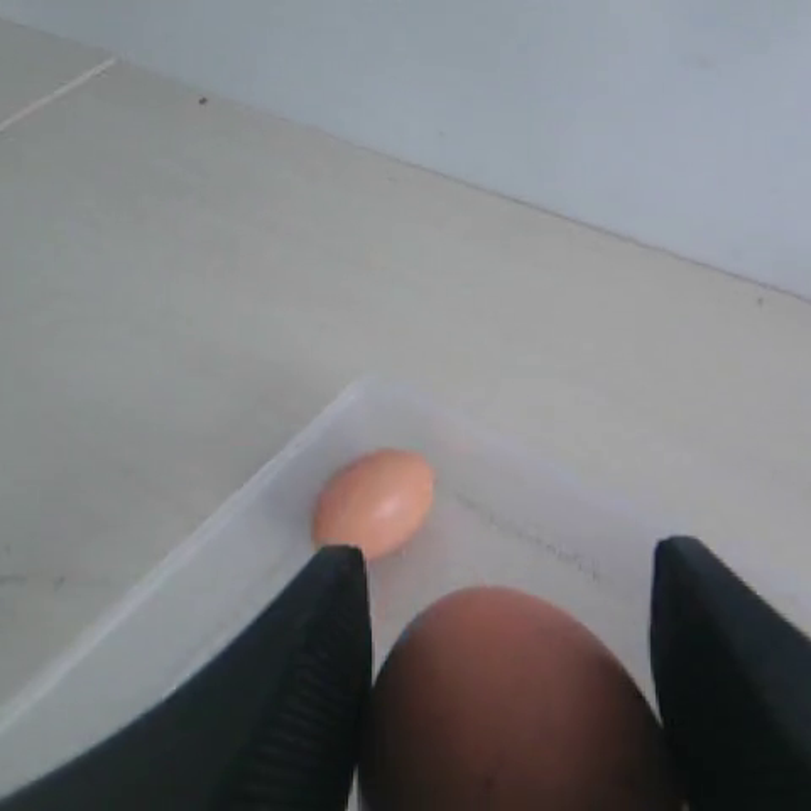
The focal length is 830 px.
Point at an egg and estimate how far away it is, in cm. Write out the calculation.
Position in the image: (502, 708)
Opposite edges: (372, 698), (642, 698)
Apparent size = 642 - 372 = 270 px
Real size ≈ 3.4 cm
Distance = focal length · real size / apparent size = 830 · 3.4 / 270 = 10.5 cm
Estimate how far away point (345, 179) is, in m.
0.582
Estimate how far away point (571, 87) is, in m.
0.466
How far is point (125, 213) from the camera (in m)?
0.574
